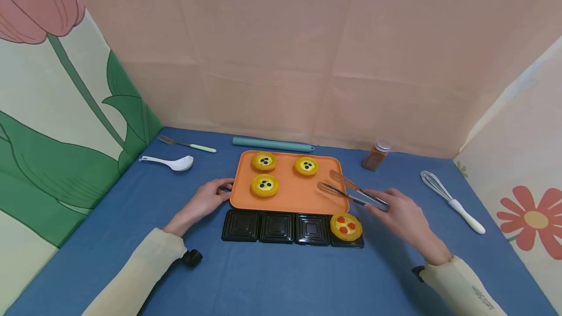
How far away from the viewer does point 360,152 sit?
71.8cm

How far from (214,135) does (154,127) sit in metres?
0.183

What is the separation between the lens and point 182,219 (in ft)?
1.294

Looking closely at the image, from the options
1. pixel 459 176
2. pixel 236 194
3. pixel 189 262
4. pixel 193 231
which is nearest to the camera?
pixel 189 262

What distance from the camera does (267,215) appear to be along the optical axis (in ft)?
1.669

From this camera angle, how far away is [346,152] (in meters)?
0.712

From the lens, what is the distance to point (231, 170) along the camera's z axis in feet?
2.029

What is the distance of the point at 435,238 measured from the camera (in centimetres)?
38.0

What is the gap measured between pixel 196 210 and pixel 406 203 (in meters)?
0.416

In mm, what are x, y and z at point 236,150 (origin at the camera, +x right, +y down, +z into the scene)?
(-157, -25, 673)

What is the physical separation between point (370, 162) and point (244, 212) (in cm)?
40.9

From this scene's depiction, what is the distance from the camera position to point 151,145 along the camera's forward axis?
64.1 centimetres

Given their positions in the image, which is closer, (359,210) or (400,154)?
(359,210)

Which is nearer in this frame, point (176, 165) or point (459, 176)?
point (176, 165)

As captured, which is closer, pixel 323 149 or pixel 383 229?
pixel 383 229

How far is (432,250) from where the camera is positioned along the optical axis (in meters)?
0.366

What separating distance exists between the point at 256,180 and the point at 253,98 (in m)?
0.256

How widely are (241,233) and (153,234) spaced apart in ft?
0.581

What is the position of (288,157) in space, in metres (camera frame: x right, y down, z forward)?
(0.011, 0.000, 0.619)

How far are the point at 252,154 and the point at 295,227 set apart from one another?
261 millimetres

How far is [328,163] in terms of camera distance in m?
0.636

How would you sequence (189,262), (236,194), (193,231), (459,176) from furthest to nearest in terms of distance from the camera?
(459,176), (236,194), (193,231), (189,262)

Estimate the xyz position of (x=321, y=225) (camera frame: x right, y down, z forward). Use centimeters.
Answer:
(8.7, 18.0, 50.1)
